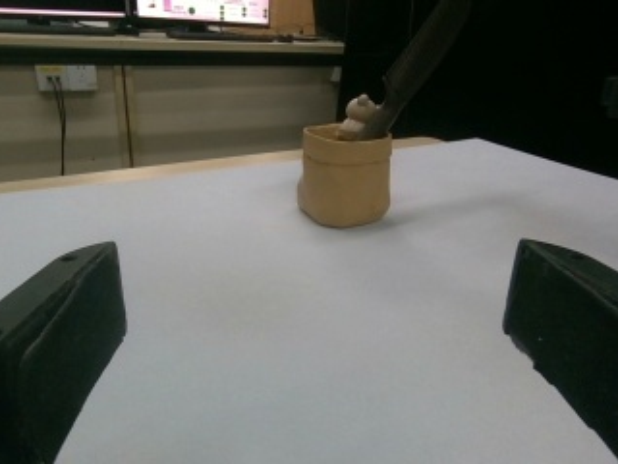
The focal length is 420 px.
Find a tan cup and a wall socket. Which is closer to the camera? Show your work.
Tan cup: pixel (344, 178), depth ≈ 34.2 cm
Wall socket: pixel (78, 74), depth ≈ 131.4 cm
Compare the depths: 34.2 < 131.4
Closer: tan cup
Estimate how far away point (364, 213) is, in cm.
36.2
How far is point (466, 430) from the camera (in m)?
0.186
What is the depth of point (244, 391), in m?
0.200
